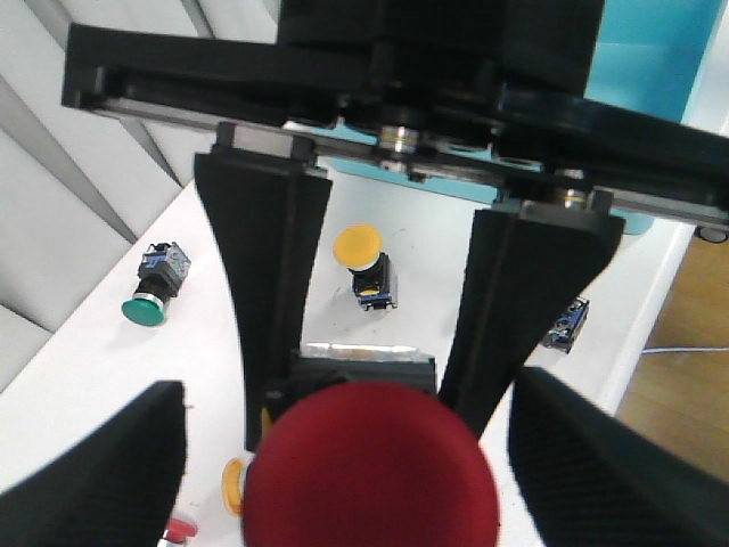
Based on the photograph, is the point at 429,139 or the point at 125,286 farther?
the point at 125,286

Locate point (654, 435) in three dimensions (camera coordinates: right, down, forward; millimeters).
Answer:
(535, 347, 1041)

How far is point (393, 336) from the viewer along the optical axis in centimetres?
44.5

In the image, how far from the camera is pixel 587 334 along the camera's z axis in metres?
0.398

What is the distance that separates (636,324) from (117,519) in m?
0.382

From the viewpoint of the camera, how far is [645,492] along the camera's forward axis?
6.7cm

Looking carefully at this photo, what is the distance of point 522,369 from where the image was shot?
0.113 metres

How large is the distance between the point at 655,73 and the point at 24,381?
649 millimetres

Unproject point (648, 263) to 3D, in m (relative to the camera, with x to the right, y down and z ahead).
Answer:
(0.210, 0.011, 0.415)

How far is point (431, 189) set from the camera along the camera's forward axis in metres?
0.516

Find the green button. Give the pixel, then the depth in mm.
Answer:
(149,299), 493 mm

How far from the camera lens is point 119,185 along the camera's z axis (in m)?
0.550

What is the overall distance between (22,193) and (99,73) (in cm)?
43.0

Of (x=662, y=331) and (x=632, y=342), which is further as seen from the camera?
(x=662, y=331)

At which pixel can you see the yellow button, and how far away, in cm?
(359, 246), 41.1 cm

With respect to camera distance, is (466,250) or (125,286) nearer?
(466,250)

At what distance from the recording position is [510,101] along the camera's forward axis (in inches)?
3.89

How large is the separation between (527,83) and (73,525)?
96 millimetres

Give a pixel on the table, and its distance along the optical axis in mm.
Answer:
(92, 377), 504 mm

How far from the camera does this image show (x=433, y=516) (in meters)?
0.078
